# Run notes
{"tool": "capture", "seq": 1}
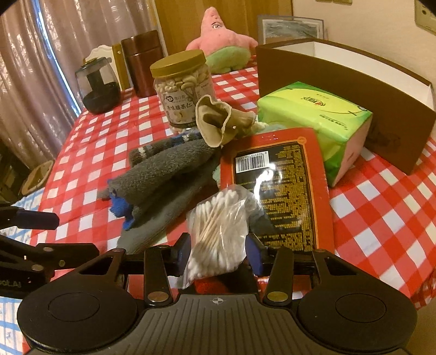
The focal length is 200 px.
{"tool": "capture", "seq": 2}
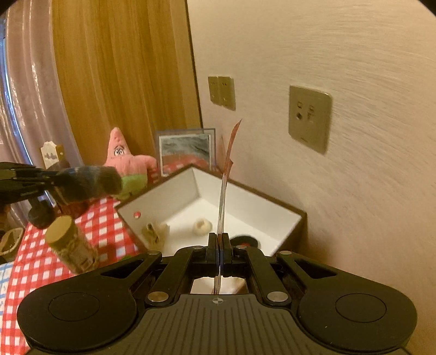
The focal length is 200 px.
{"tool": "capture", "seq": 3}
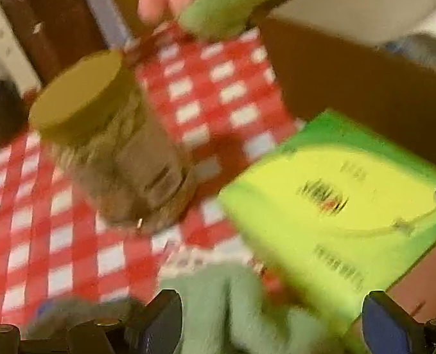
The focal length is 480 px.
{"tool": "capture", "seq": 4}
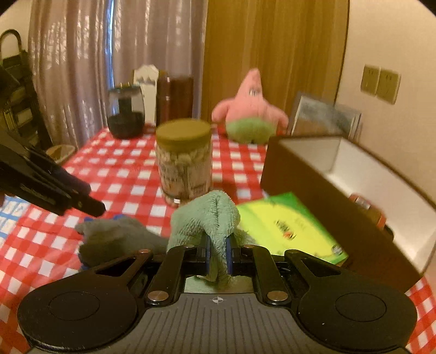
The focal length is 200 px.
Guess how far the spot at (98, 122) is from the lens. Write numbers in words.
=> Sixty inches.
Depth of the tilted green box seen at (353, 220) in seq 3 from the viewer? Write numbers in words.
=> Nine inches.
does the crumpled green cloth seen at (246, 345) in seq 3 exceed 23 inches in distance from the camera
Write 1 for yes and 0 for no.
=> 0
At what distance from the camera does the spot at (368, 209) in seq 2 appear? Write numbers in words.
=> Eight inches.
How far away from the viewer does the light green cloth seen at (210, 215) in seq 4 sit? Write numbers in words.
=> Five inches.
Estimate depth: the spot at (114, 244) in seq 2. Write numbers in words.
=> Nineteen inches.
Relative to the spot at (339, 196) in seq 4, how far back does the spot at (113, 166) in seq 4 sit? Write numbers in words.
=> Nine inches.
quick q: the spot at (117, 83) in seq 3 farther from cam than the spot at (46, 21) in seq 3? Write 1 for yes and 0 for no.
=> 0
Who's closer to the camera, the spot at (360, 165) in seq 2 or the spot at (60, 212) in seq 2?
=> The spot at (360, 165) in seq 2.
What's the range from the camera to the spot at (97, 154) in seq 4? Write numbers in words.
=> Twenty inches.
